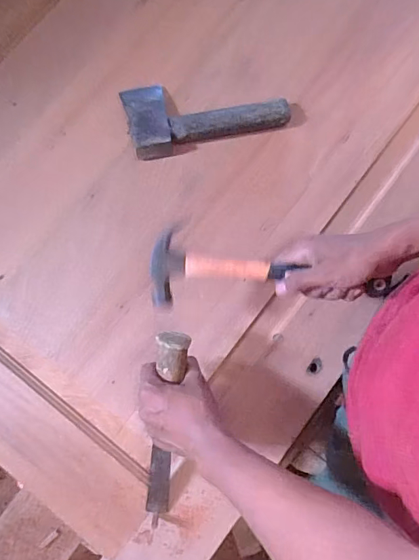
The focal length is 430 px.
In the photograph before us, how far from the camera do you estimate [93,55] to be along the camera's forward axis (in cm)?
67.6

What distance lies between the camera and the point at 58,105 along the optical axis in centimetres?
68.3

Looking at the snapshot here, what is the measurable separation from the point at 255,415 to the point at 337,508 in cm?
26.8

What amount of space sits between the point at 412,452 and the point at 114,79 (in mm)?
661

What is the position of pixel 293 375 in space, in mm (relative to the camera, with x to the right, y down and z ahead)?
(119, 133, 598)

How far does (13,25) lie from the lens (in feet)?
2.616

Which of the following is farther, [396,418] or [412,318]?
[412,318]

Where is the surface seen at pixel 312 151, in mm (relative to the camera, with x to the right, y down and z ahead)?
(159, -200, 659)

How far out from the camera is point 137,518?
565mm

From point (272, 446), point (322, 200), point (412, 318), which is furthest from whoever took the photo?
point (322, 200)

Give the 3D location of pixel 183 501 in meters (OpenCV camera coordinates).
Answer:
(-0.035, 0.295, 0.570)

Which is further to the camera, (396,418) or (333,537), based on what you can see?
(396,418)

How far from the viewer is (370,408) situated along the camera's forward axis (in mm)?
407

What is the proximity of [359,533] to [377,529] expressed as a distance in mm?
14

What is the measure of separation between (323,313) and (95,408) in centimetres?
34.6

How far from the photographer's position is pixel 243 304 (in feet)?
2.001

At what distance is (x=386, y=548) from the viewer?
0.928 ft

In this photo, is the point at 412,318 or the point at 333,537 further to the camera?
the point at 412,318

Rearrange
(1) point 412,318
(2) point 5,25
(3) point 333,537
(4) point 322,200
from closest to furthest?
(3) point 333,537, (1) point 412,318, (4) point 322,200, (2) point 5,25

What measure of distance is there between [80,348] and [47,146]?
32.2 centimetres

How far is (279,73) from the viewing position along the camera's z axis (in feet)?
2.255

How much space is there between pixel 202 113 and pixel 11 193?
316mm

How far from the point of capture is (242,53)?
2.259 feet
